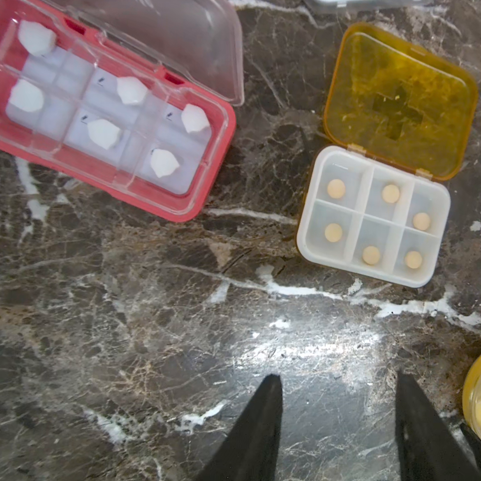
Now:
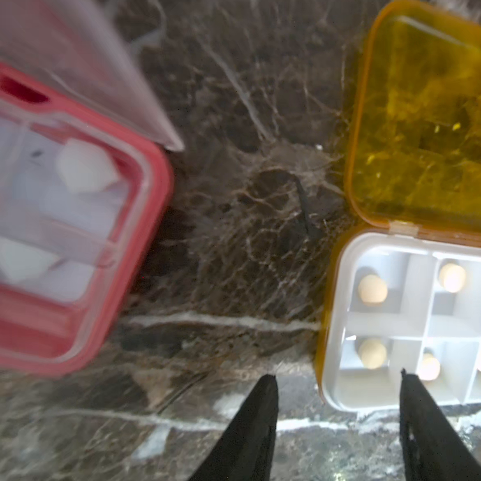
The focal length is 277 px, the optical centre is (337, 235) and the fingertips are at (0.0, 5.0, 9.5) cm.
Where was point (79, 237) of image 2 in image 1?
[188, 157]
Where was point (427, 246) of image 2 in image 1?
[371, 161]
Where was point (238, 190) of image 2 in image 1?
[268, 136]
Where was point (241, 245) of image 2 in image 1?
[270, 168]
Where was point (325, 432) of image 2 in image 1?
[327, 300]
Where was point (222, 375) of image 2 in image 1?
[260, 251]
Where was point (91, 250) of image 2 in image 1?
[193, 164]
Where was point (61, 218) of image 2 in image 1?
[179, 147]
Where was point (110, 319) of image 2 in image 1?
[204, 197]
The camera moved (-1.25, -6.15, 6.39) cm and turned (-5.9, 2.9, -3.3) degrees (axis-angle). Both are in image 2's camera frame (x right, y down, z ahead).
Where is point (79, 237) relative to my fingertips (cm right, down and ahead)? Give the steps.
Same point in image 1: (188, 157)
Lens distortion: small
With the camera's turn undone = (188, 157) rotated by (5.9, -2.9, 3.3) degrees = (169, 113)
Parallax in y = 113 − 237 = -124 px
Pixels from centre = 113 − 235 = -122 px
Depth = (focal length × move down − pixels from centre × move ahead) / parallax = (277 × (-6.15) − (-122) × 6.39) / (-124) = (-1703.55 − (-779.58)) / (-124) = -923.97 / (-124) = 7.5 cm
Right of the camera = (x − centre x) × depth / focal length = (79 − 337) × 7.5 / 277 = -7.0 cm
Down from the camera = (y − centre y) × depth / focal length = (237 − 235) × 7.5 / 277 = 0.1 cm
From the fingertips = (right, down, depth) − fingertips = (-7.0, 0.1, 7.5) − (0.0, 5.0, 9.5) = (-7.0, -4.9, -2.0) cm
If I closed now, would that point be between the fingertips? no
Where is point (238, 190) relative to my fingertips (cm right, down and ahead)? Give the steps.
Same point in image 1: (268, 136)
Lens distortion: small, but non-square pixels can throw off triangulation
Depth by eye ≈ 9.6 cm
Right of the camera = (x − centre x) × depth / focal length = (238 − 337) × 9.6 / 277 = -3.4 cm
Down from the camera = (y − centre y) × depth / focal length = (190 − 235) × 9.6 / 277 = -1.6 cm
From the fingertips = (right, down, depth) − fingertips = (-3.4, -1.6, 9.6) − (0.0, 5.0, 9.5) = (-3.4, -6.6, 0.1) cm
If I closed now, would that point be between the fingertips? no
